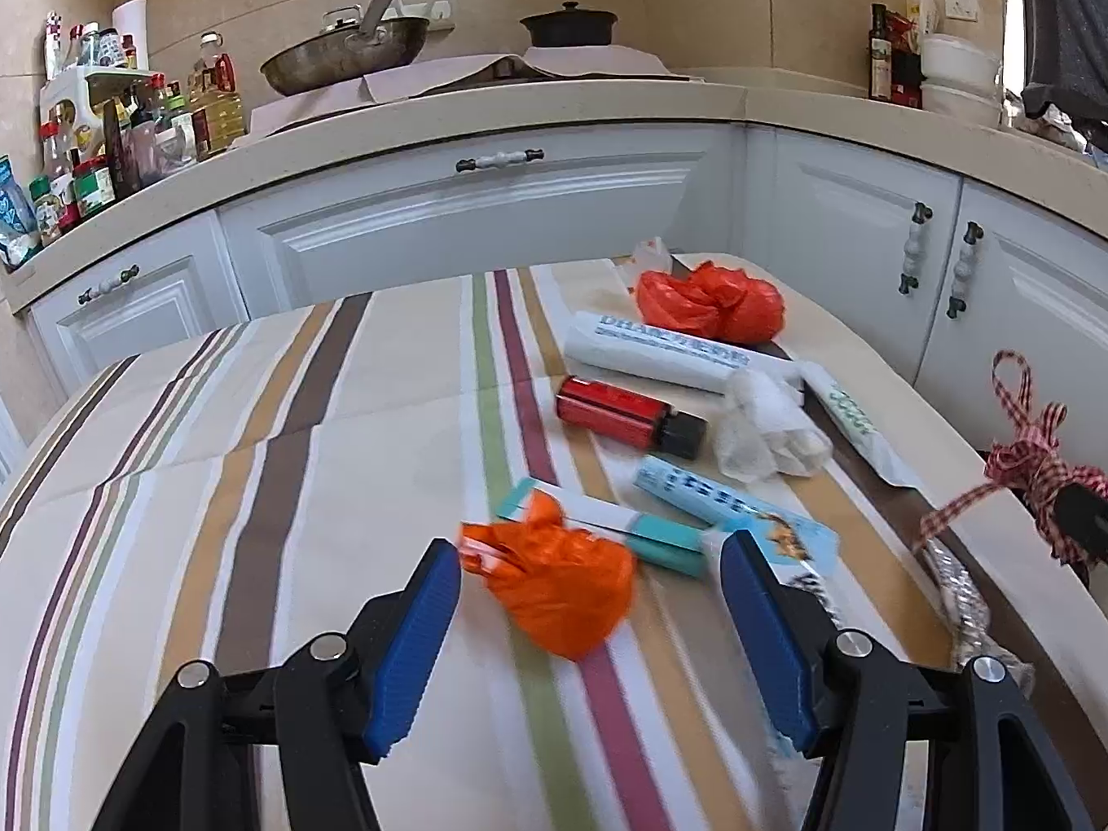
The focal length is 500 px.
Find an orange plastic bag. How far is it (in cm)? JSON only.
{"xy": [561, 581], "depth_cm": 13.9}
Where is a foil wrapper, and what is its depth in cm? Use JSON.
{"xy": [964, 604], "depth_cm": 13.1}
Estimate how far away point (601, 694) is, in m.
0.14
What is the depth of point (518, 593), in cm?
14.5
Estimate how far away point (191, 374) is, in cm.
33.4
